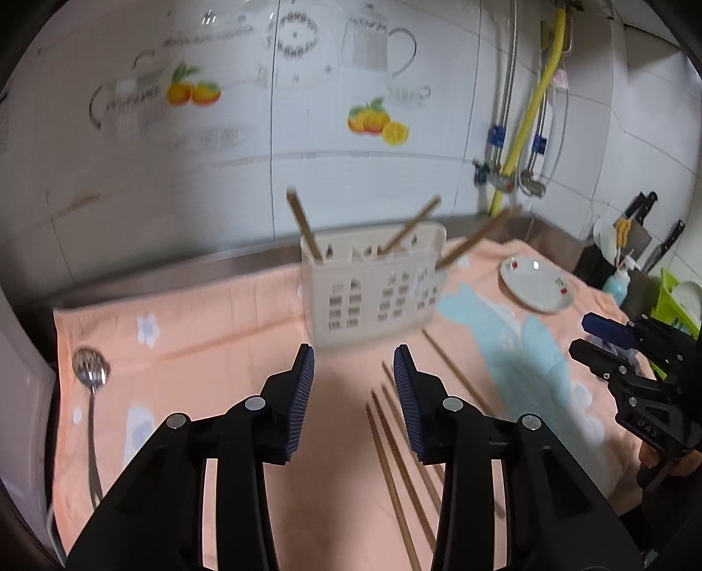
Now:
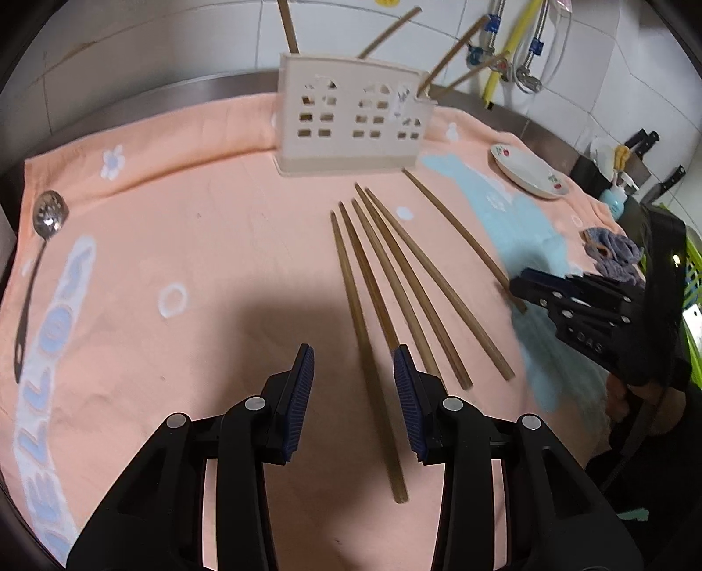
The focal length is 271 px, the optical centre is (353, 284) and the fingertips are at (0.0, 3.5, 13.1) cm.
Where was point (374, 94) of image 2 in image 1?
[395, 282]
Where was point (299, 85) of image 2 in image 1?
[326, 290]
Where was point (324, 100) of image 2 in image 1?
[351, 297]
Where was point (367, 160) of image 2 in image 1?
[390, 333]
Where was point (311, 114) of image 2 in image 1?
[339, 311]
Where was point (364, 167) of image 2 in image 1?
[389, 338]
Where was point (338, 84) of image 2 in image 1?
[363, 282]
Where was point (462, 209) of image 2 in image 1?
[475, 366]
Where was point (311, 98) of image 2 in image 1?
[338, 298]
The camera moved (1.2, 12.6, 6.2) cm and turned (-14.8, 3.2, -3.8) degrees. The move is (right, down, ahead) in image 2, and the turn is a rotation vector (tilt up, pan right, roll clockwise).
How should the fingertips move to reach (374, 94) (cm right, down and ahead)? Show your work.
Same point in image 1: (395, 282)
Lens distortion: too large to triangulate
Estimated depth: about 23.9 cm
Right of the camera: about 2.2 cm
Down from the camera: about -20.4 cm
Offset = (right, down, depth) - fingertips = (2.2, -20.4, 23.9) - (0.0, 3.5, 13.1) = (2.2, -23.9, 10.8) cm
Would the fingertips close on that exact spot? no
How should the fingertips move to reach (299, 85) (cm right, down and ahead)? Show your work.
Same point in image 1: (326, 290)
Lens distortion: too large to triangulate
Estimated depth: about 21.0 cm
Right of the camera: about -5.3 cm
Down from the camera: about -19.5 cm
Offset = (right, down, depth) - fingertips = (-5.3, -19.5, 21.0) - (0.0, 3.5, 13.1) = (-5.3, -23.0, 7.9) cm
Would the fingertips close on that exact spot? no
